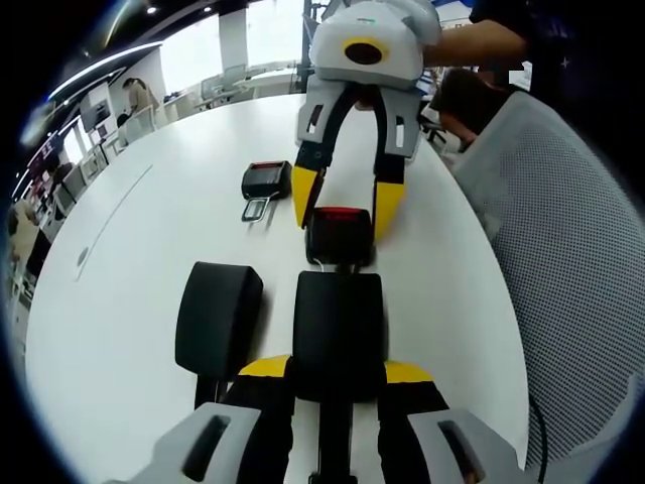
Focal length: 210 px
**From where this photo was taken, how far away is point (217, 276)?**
12.7 centimeters

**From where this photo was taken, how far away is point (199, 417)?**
4.8 centimeters

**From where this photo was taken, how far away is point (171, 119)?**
155.9 centimeters

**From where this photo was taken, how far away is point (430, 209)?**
20.9 centimeters

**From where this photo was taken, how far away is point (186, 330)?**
10.8 centimeters

